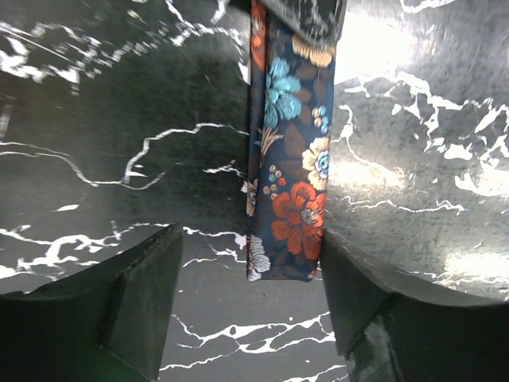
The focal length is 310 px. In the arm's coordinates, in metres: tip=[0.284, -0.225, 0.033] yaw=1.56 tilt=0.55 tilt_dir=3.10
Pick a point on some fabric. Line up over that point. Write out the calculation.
Fabric: pixel (292, 73)
Spot straight below the gripper: (251, 234)
Offset right in the image ≈ 0.016 m
Offset up in the image ≈ 0.072 m
Image right, in the arm's axes = (cos(yaw), sin(yaw)) = (cos(1.56), sin(1.56)) = (0.011, 1.000)
Image up, in the arm's axes = (-sin(yaw), cos(yaw)) = (-1.000, 0.011)
Move = offset right × image right + offset up × image up = 0.016 × (0.011, 1.000) + 0.072 × (-1.000, 0.011) = (-0.072, 0.017) m
Target = tip + move = (0.284, -0.225) + (-0.072, 0.017) = (0.212, -0.208) m
Length of the move = √((-0.072)² + 0.017²) = 0.074 m
Lined up to begin with (within 0.02 m)? 0.074 ≥ 0.02, so no
